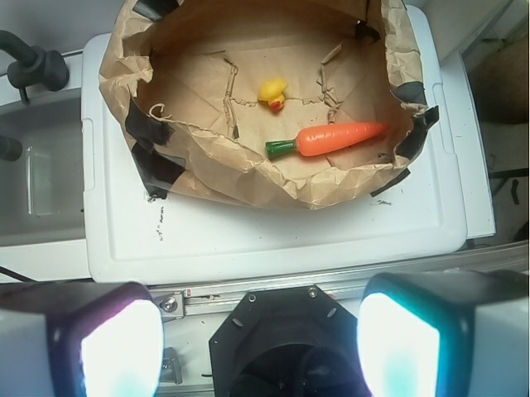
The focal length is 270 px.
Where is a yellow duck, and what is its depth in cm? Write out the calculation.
Location: (271, 90)
Endpoints: (259, 90), (283, 95)
Apparent size = √((283 − 259)² + (95 − 90)²) = 25 px
Actual size ≈ 2.6 cm
Distance = focal length × actual size / apparent size = 270 × 2.6 / 25 = 28.1 cm
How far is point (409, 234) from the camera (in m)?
0.290
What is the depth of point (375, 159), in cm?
28.5
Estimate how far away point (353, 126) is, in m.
0.276
